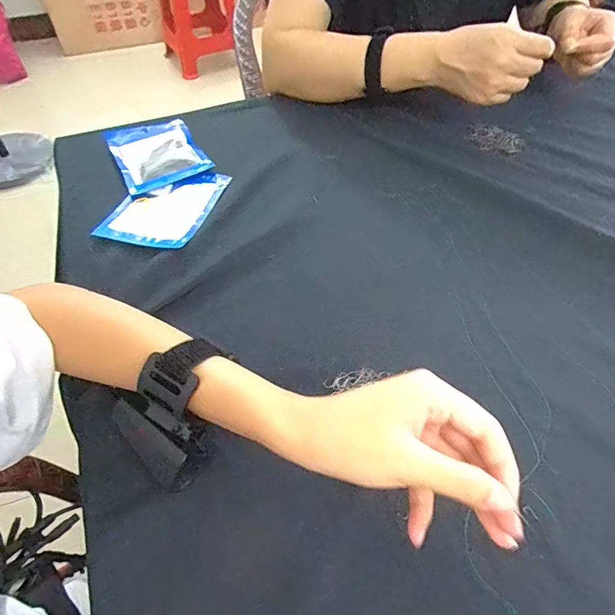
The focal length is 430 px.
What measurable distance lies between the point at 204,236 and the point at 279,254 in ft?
0.258

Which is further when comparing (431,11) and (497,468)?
(431,11)

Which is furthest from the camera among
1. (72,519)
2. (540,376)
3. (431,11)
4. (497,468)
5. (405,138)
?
(431,11)

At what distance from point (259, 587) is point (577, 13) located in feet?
2.320

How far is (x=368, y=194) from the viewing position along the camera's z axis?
47.9 centimetres

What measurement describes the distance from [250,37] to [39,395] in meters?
0.920

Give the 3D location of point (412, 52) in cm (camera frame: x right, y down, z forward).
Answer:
(12.2, -29.7, 50.4)

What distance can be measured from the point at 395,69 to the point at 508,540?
1.643ft

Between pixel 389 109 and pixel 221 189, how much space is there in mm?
241

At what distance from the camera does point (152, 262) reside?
410 mm

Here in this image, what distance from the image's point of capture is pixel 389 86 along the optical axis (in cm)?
53.5

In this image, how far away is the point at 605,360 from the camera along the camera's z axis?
346 millimetres

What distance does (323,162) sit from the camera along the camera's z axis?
515 mm

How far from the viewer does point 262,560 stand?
29.4 cm

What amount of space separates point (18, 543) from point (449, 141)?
655mm

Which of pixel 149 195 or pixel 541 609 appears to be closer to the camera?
pixel 541 609

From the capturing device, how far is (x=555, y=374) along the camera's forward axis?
1.114 feet

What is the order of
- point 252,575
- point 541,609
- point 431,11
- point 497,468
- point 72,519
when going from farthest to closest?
point 431,11 → point 72,519 → point 252,575 → point 541,609 → point 497,468

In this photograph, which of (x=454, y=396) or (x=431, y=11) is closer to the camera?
(x=454, y=396)

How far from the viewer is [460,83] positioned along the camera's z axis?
0.487 metres

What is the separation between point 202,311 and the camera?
1.283ft

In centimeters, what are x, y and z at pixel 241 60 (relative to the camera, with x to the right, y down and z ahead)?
(-13.5, -51.0, 89.0)

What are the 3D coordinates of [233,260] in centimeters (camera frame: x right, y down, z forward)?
(-7.1, -4.6, 41.6)
